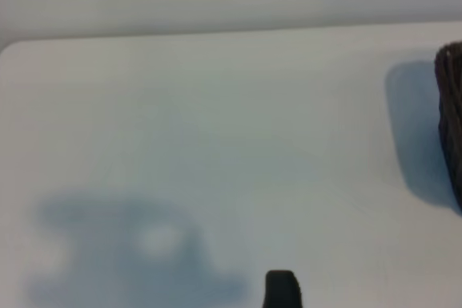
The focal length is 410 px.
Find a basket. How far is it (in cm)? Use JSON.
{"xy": [460, 130], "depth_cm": 44.6}
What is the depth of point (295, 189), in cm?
47.5
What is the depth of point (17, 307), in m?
0.415
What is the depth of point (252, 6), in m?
0.629
